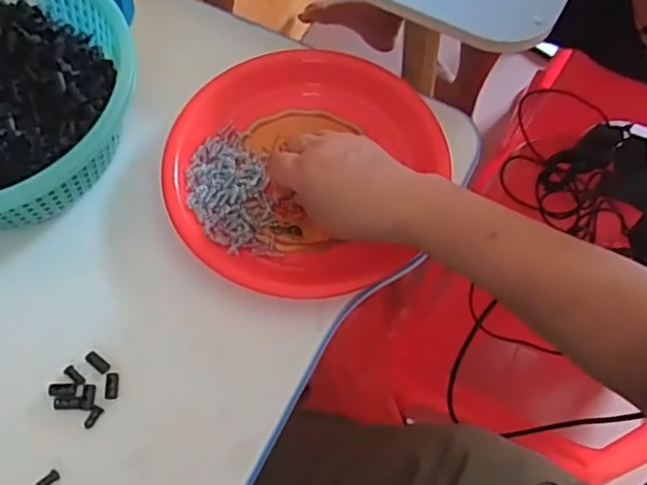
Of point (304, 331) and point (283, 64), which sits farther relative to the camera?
point (283, 64)

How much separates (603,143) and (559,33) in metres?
0.47

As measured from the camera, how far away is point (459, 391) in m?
1.04

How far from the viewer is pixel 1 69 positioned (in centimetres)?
51.6

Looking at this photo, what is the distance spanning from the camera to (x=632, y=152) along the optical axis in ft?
2.50

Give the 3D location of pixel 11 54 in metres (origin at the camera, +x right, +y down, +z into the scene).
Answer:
(-0.261, -0.158, 0.522)

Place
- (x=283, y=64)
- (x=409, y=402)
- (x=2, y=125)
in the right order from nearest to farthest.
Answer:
1. (x=2, y=125)
2. (x=283, y=64)
3. (x=409, y=402)

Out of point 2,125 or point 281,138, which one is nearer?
point 2,125

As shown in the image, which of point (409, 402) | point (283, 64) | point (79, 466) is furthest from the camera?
point (409, 402)

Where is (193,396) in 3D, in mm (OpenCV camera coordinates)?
(-95, 113, 456)

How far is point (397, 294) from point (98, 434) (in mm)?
648

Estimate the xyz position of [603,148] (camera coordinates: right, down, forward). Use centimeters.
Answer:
(33.1, -11.1, 73.7)

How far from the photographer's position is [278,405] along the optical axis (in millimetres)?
450

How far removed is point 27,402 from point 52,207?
0.15m

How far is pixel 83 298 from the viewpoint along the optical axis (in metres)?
0.48

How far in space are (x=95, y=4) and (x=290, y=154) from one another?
0.22 m

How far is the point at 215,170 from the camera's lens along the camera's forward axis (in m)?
0.53

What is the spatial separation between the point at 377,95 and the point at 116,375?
311 millimetres

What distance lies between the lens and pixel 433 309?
3.437 feet

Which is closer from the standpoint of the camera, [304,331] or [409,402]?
[304,331]

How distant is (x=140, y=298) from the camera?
0.49 m

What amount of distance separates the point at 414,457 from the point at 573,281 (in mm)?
210

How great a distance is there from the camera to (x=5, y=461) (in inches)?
17.11
